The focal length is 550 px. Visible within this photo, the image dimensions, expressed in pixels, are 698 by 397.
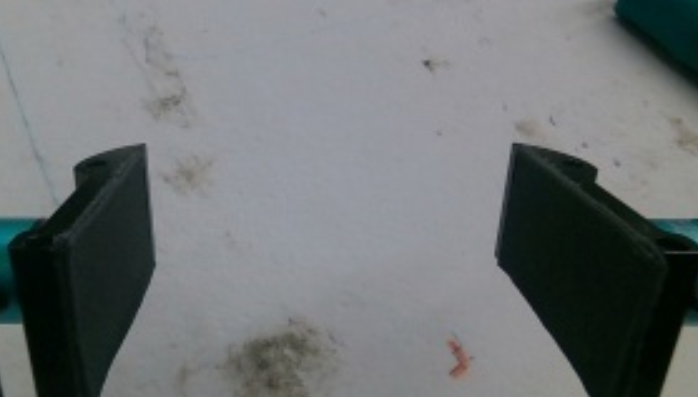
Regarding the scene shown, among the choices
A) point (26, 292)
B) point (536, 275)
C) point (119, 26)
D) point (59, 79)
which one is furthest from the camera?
point (119, 26)

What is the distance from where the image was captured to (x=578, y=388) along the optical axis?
0.572ft

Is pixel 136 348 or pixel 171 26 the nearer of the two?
pixel 136 348

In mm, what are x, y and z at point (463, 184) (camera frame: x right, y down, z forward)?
(42, -5, 214)

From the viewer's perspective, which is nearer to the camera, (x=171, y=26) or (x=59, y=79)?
(x=59, y=79)

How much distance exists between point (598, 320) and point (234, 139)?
0.148 metres

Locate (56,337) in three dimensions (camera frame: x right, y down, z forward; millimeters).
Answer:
(-40, 19, 71)

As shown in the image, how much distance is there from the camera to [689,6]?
0.276 metres

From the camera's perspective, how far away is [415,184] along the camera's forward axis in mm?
209

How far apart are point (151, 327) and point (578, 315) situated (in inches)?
4.50

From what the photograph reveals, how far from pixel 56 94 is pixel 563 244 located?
0.188m

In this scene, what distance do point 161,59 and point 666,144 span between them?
22.0 cm

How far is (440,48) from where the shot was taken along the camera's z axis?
264 millimetres

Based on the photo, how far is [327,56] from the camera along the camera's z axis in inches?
9.61

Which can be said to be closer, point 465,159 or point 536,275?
point 536,275

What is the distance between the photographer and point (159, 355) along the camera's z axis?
15.0 centimetres

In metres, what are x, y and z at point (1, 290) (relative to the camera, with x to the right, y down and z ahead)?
(-0.050, 0.013, 0.073)

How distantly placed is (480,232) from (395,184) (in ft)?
0.113

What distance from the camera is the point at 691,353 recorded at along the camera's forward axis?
190 millimetres

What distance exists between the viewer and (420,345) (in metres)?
0.171

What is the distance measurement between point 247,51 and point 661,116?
0.189 metres

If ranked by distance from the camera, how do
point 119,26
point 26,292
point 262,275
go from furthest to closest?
point 119,26
point 262,275
point 26,292

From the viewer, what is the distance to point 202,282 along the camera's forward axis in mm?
166
